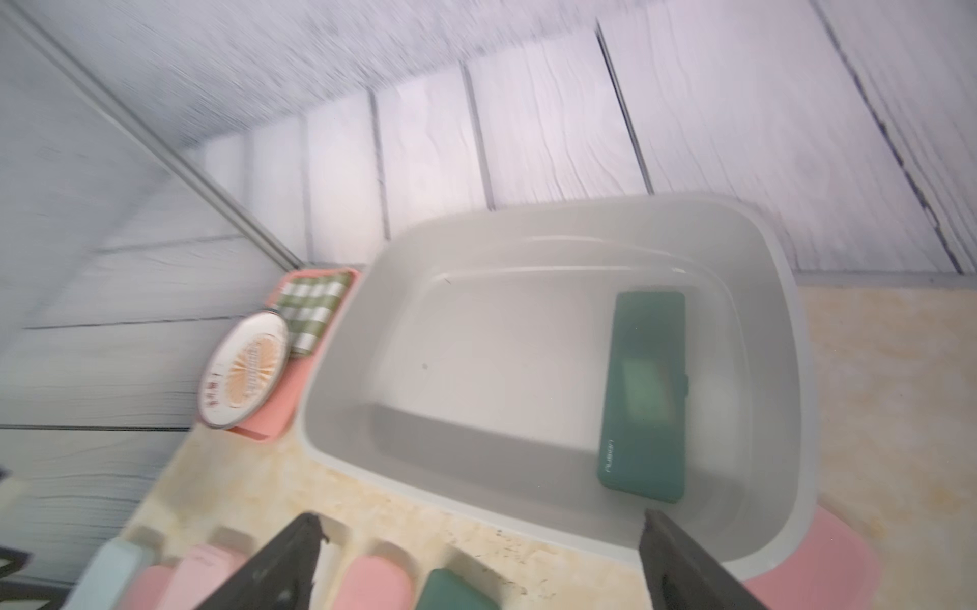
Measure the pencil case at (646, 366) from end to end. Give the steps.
True size ~ 19.2 cm
Opposite edges: (640, 495), (651, 290)
Size in the image = sqrt((651 - 640)**2 + (495 - 290)**2) = 205 px
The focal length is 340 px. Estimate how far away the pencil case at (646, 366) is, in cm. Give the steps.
Distance = focal length * true size / size in the image = 340 * 19.2 / 205 = 31.8 cm
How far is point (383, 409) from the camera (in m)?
0.432
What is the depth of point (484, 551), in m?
0.324
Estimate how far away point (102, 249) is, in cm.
52.4
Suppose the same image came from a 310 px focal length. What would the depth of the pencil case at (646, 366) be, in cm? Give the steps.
Distance = focal length * true size / size in the image = 310 * 19.2 / 205 = 29.0 cm
